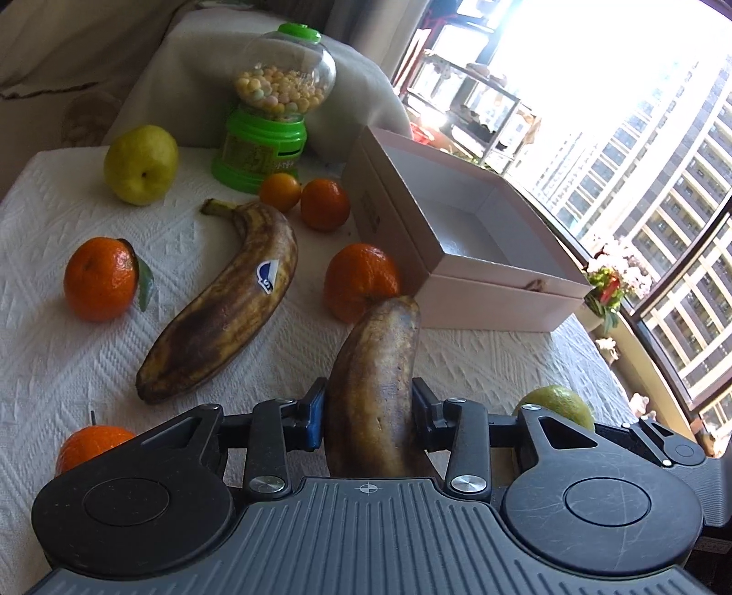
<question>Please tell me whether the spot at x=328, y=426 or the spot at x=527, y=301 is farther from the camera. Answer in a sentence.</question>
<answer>Checking the spot at x=328, y=426 against the spot at x=527, y=301, the farther from the camera turns out to be the spot at x=527, y=301.</answer>
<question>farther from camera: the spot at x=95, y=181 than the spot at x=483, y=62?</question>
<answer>no</answer>
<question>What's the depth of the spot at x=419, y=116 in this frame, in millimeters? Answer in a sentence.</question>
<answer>Measured from the camera, the spot at x=419, y=116 is 2519 millimeters away.</answer>
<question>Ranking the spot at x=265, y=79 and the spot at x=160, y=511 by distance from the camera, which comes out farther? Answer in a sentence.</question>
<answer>Comparing the spot at x=265, y=79 with the spot at x=160, y=511, the object at greater depth is the spot at x=265, y=79.</answer>
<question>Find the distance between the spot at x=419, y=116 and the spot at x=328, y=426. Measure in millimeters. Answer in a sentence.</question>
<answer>Measured in 3D, the distance from the spot at x=419, y=116 to the spot at x=328, y=426 is 2913 millimeters.</answer>
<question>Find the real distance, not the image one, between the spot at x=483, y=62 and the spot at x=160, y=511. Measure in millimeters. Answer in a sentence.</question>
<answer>Going straight from the spot at x=483, y=62 to the spot at x=160, y=511 covers 2857 millimeters.</answer>
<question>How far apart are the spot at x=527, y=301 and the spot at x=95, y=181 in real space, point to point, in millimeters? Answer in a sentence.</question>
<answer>From the spot at x=527, y=301 to the spot at x=95, y=181 it is 372 millimeters.</answer>
